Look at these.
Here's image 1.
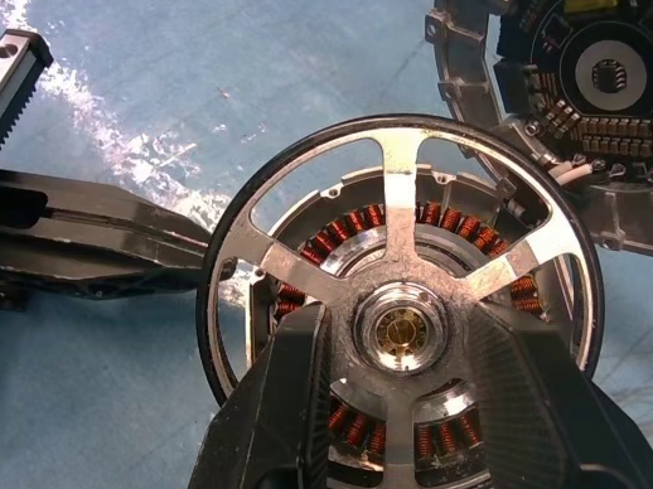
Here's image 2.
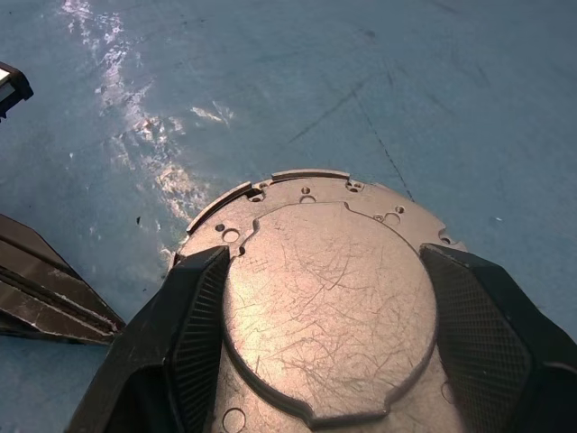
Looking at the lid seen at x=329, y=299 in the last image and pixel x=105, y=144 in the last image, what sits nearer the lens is the lid seen at x=329, y=299 in the last image.
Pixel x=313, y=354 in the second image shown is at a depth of 81 mm.
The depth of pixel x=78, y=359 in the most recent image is 126 mm.
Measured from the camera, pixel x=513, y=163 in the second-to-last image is 96 mm away.
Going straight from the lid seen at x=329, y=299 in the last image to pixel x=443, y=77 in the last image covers 181 mm.
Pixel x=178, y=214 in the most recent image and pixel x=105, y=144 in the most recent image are 61 mm apart.
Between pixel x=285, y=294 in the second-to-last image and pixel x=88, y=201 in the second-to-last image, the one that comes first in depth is pixel x=285, y=294 in the second-to-last image.
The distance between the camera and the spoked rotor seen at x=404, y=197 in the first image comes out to 97 mm.
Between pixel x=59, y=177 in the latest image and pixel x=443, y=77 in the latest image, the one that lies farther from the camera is pixel x=443, y=77 in the latest image.
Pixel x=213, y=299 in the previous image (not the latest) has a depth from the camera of 102 mm.
